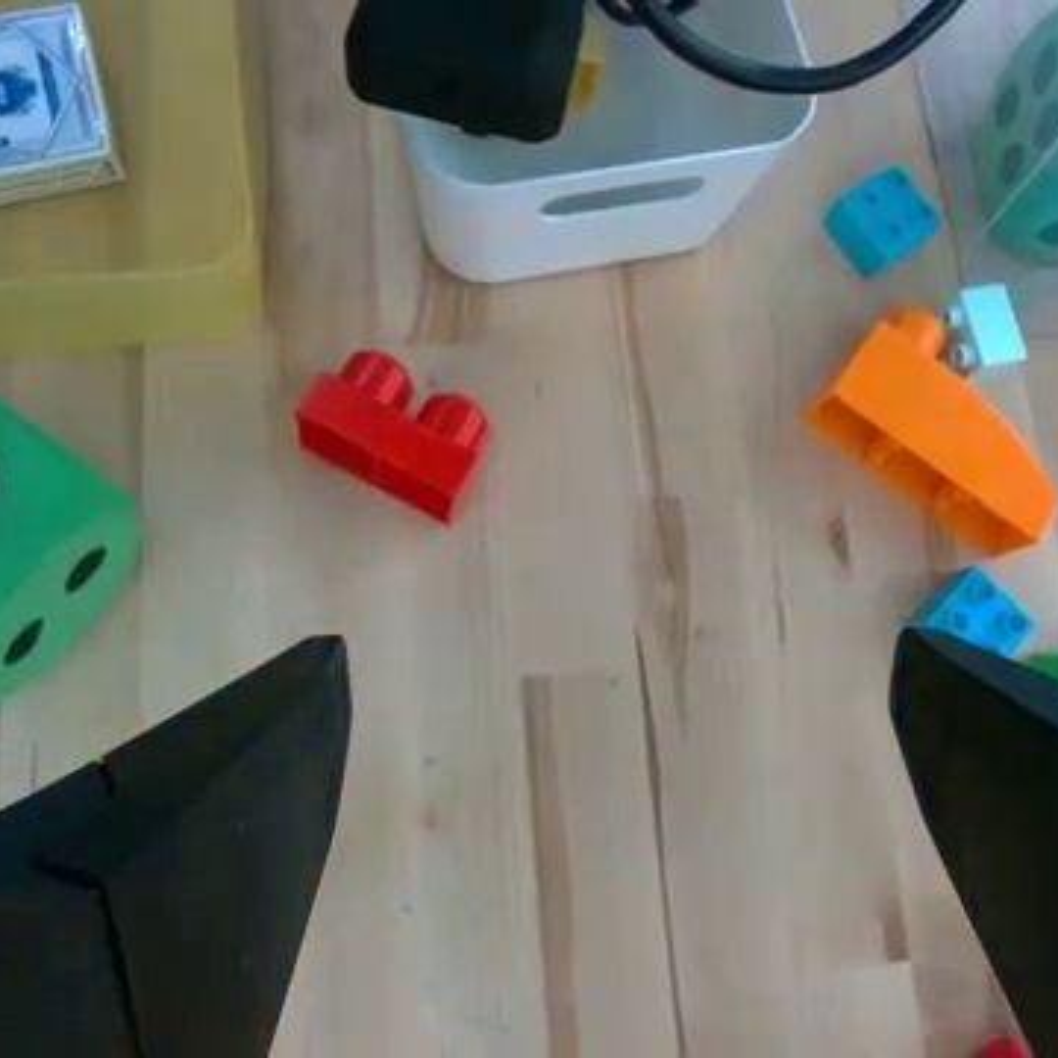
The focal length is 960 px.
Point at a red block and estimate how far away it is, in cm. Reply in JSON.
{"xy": [412, 454], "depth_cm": 32.5}
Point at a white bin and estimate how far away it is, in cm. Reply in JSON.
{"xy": [621, 192], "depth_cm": 31.9}
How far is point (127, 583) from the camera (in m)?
0.335
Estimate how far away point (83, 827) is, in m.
0.064
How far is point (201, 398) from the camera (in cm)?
35.3
